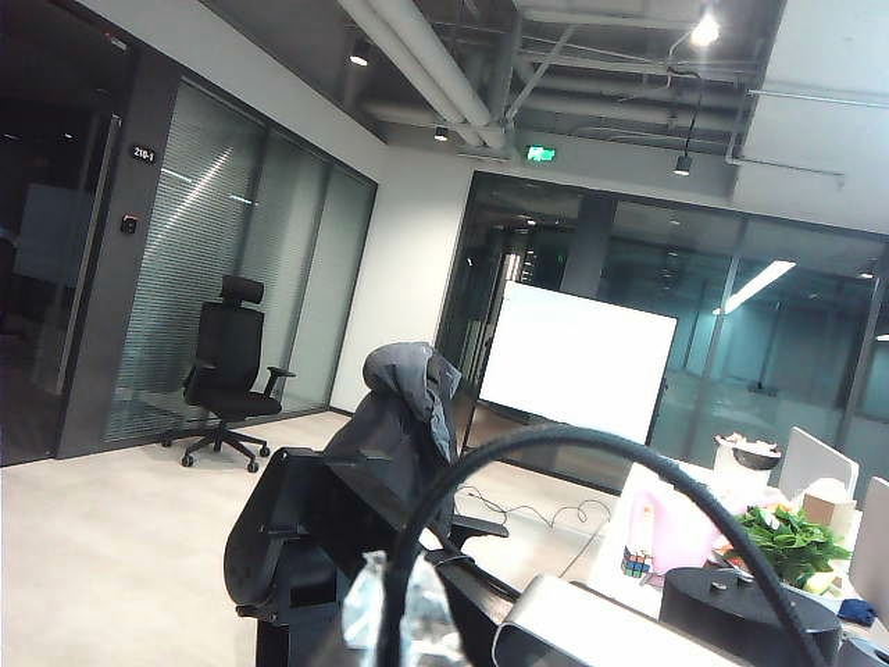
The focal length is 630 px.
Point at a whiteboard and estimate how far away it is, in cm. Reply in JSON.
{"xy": [578, 361], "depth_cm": 298.8}
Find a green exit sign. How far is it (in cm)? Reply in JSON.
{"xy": [538, 153], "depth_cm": 462.1}
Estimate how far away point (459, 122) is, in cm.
410.3
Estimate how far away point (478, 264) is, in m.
5.07
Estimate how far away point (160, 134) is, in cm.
308.8
